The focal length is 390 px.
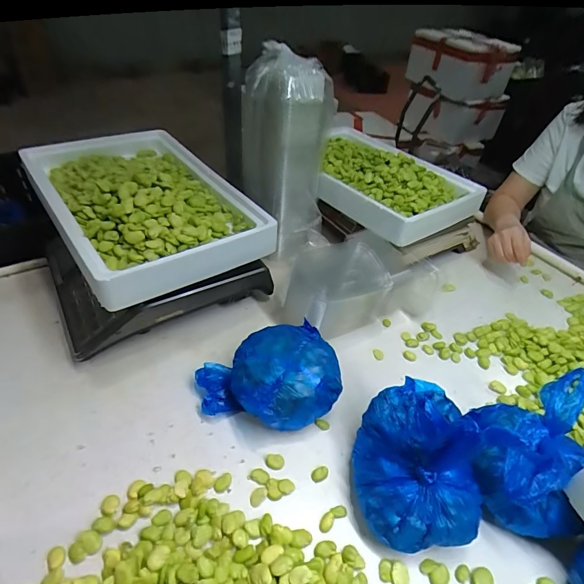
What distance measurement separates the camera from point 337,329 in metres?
0.692

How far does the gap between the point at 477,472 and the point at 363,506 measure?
0.493ft

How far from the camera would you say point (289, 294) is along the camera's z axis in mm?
773

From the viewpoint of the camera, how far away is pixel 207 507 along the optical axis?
0.475 metres

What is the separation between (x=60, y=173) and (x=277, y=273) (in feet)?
1.517

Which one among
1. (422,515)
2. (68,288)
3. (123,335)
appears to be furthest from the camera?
(68,288)

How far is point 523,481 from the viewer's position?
44.7 centimetres

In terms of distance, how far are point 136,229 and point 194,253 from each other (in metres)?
0.103

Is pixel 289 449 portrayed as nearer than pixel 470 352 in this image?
Yes

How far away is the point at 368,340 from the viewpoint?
0.721 metres

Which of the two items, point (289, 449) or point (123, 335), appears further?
point (123, 335)

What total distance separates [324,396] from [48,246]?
628mm

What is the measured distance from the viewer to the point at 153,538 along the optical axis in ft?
1.472

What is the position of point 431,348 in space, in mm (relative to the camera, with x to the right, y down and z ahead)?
(257, 105, 713)

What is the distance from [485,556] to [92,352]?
0.603 meters

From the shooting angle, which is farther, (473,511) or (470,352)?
(470,352)

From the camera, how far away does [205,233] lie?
63.2 cm

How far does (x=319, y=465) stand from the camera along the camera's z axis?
21.11 inches

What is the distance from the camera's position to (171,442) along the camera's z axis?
1.776ft

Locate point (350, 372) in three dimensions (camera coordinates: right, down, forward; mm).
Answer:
(99, 138, 659)

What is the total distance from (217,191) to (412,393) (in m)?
0.491

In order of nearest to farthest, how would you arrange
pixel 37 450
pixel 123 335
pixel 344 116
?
pixel 37 450 → pixel 123 335 → pixel 344 116

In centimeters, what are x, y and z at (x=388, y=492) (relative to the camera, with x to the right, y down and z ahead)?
(11.4, 23.7, 45.7)
